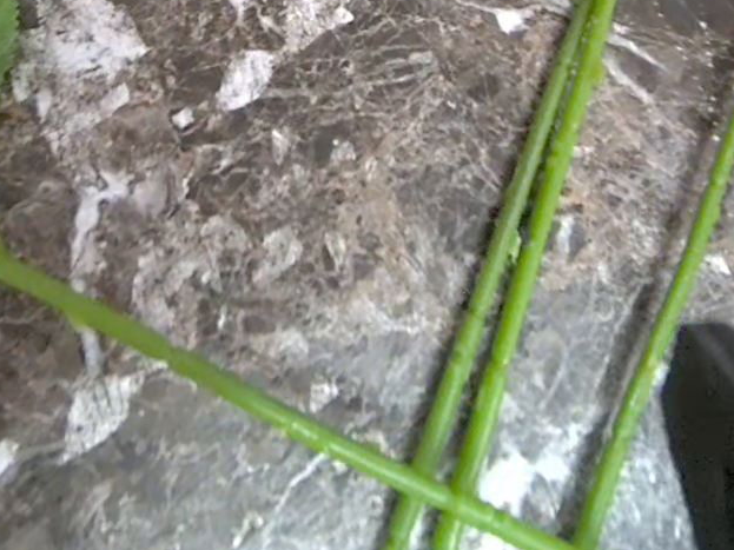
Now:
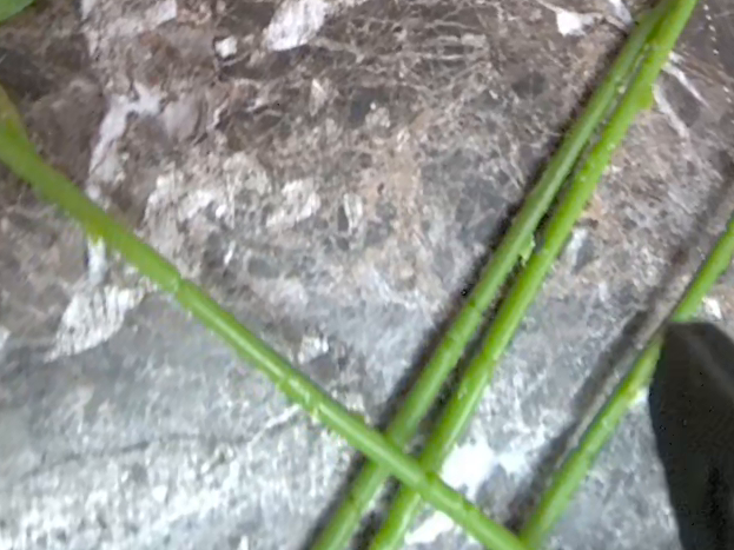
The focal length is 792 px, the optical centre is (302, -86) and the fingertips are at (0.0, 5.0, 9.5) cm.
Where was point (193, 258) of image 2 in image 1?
[187, 329]
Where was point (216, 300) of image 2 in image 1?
[220, 368]
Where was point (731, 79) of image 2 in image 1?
[681, 37]
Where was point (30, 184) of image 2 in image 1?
[16, 291]
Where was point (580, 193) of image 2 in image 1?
[555, 181]
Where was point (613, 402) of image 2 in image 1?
[637, 381]
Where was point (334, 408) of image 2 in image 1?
[359, 451]
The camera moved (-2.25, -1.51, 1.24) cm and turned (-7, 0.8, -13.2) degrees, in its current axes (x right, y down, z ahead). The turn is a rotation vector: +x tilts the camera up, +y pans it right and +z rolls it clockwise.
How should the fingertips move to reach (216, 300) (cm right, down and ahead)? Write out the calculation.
In image 1: (220, 368)
Lens distortion: small
Without the rotation = (220, 368) rotated by (7, -0.8, 13.2) degrees = (129, 219)
Disparity in x = 129 - 216 = -87 px
Pixels from centre = 129 - 302 = -173 px
Depth = (focal length * move right - pixels from centre * move ahead) / disparity = (792 * (-2.25) - (-173) * 1.24) / (-87) = (-1782 - (-214.52)) / (-87) = -1567.48 / (-87) = 18.0 cm
Right of the camera ~ -1.9 cm
Down from the camera ~ 8.2 cm
Offset = (right, down, depth) - fingertips = (-1.9, 8.2, 18.0) - (0.0, 5.0, 9.5) = (-1.9, 3.2, 8.5) cm
Is that point where the fingertips would close? no
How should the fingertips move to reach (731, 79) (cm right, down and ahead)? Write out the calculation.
In image 1: (681, 37)
Lens distortion: small
Without the rotation = (681, 37) rotated by (7, -0.8, 13.2) degrees = (635, 19)
Disparity in x = 635 - 731 = -96 px
Pixels from centre = 635 - 302 = 333 px
Depth = (focal length * move right - pixels from centre * move ahead) / disparity = (792 * (-2.25) - 333 * 1.24) / (-96) = (-1782 - 412.92) / (-96) = -2194.92 / (-96) = 22.9 cm
Right of the camera ~ 12.5 cm
Down from the camera ~ 4.5 cm
Offset = (right, down, depth) - fingertips = (12.5, 4.5, 22.9) - (0.0, 5.0, 9.5) = (12.5, -0.5, 13.4) cm
Is that point where the fingertips would close? no
